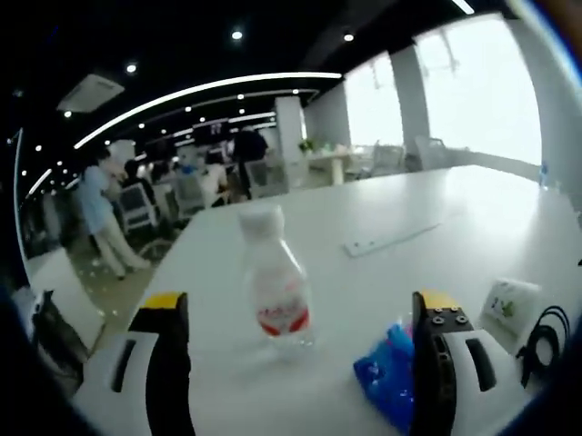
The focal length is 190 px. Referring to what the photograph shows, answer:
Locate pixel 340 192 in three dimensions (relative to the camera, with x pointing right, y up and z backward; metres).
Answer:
(0.180, 0.090, -0.819)

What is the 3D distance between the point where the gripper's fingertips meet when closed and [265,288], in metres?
0.027

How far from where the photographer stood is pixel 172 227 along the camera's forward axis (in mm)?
2305

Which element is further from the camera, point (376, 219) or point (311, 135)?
point (311, 135)

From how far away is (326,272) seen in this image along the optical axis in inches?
12.79

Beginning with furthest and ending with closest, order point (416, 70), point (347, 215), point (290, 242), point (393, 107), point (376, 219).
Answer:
point (393, 107), point (416, 70), point (347, 215), point (376, 219), point (290, 242)

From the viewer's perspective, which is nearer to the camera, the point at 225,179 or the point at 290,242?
the point at 290,242

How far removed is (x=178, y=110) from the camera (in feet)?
12.529

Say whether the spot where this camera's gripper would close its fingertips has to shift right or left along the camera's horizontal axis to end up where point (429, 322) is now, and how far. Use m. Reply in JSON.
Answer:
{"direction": "right", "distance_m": 0.061}

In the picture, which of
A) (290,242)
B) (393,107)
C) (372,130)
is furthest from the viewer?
(372,130)

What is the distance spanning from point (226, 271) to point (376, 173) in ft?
7.839

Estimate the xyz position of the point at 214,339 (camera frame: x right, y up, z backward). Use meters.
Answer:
(-0.115, -0.172, -0.202)

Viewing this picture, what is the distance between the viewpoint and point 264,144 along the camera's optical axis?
2.323 m

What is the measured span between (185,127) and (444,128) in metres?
6.104

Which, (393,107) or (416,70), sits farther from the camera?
(393,107)

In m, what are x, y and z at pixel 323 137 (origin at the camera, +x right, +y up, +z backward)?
(0.762, 2.341, -5.665)

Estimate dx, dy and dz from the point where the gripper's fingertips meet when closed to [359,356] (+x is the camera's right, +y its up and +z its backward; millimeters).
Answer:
(71, -110, -39)

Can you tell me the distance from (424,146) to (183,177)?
2512mm

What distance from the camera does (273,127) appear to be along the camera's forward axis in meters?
5.729

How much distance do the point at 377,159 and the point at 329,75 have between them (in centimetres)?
261.5

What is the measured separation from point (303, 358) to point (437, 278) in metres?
0.243

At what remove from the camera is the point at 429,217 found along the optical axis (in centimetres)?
46.0

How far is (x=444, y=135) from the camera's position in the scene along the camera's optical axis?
1.896 meters

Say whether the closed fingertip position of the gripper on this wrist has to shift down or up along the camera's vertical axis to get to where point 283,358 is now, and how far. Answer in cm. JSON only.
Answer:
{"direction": "down", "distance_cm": 11.7}

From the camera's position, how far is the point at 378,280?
282 millimetres

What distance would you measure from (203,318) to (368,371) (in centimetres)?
24.2

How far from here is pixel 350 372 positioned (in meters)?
0.146
